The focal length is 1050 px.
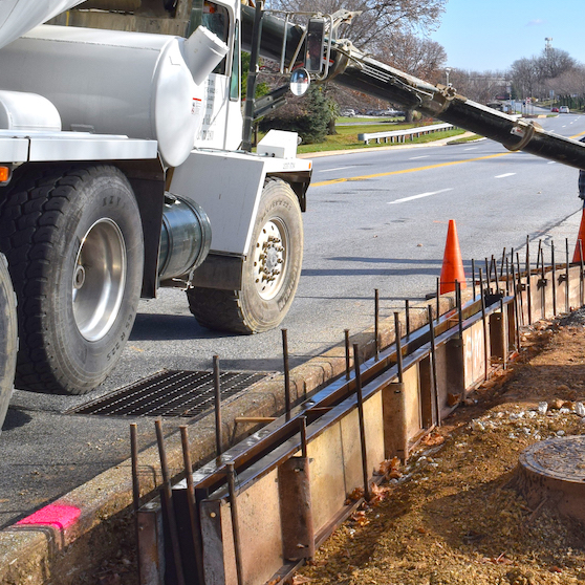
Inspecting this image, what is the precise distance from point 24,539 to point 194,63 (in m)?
3.76

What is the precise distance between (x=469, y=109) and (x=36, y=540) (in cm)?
849

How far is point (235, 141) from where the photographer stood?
323 inches

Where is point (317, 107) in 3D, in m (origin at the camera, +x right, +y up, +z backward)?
(1.07, 8.06, -45.43)

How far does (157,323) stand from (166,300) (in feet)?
3.30

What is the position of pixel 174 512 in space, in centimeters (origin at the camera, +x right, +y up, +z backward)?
(-44, -83, -407)

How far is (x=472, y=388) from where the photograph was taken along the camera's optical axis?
6959 millimetres

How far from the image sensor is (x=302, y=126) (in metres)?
46.5

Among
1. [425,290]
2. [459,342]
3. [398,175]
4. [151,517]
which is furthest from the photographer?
[398,175]

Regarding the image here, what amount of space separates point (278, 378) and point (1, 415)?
6.21 feet

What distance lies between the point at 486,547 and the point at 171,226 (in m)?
3.28

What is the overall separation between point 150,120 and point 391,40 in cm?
6097

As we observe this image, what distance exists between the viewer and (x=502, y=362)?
7.62 meters

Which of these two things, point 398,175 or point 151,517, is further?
point 398,175

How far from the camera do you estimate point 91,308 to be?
607 centimetres

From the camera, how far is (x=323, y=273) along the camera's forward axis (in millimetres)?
11722

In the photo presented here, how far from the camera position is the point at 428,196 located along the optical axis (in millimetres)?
21301

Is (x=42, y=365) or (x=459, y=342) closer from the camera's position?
(x=42, y=365)

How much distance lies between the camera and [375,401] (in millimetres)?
5415

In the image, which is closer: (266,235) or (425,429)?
(425,429)

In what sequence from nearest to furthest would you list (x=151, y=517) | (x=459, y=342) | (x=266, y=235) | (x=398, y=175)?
(x=151, y=517)
(x=459, y=342)
(x=266, y=235)
(x=398, y=175)

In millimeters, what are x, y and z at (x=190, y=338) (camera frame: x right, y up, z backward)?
(-776, -344, -8134)

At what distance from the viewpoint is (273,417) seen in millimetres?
5197
